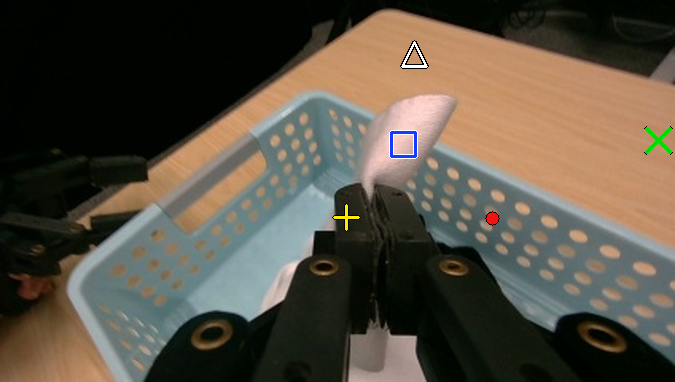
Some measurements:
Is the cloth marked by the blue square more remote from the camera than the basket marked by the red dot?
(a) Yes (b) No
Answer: b
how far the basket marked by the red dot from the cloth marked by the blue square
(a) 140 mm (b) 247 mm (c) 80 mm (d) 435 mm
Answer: a
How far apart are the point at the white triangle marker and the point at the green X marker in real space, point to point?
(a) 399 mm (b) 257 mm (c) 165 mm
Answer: b
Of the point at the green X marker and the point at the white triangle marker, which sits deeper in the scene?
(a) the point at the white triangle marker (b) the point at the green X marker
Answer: a
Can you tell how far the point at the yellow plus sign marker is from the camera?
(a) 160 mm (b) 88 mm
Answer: b
